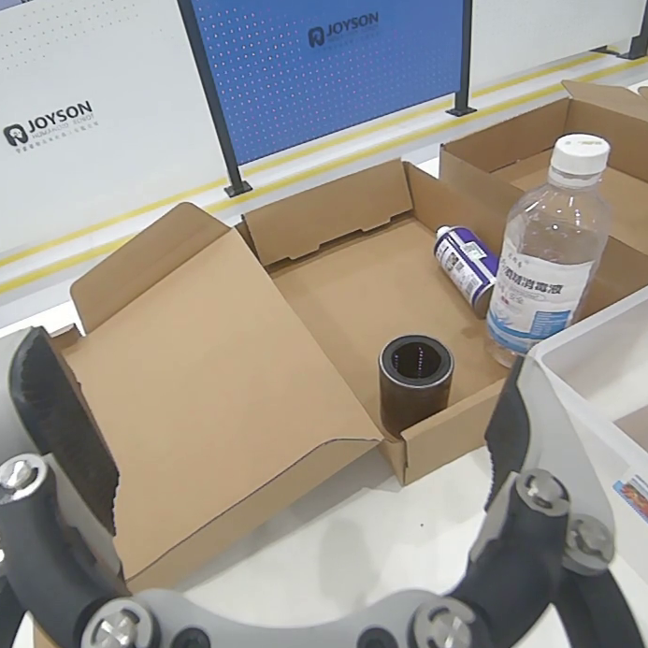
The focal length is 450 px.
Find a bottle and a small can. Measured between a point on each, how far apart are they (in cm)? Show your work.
Bottle: at (556, 233), depth ≈ 28.1 cm
Small can: at (461, 253), depth ≈ 42.5 cm
Difference across the image ≈ 1.3 cm
Depth difference = 42.5 − 28.1 = 14.4 cm
Straight-line distance = √(difference across the image² + depth difference²) = √(1.3² + 14.4²) = 14.5 cm
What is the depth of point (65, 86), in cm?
195.6
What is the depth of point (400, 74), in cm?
247.5
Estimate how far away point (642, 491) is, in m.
0.227
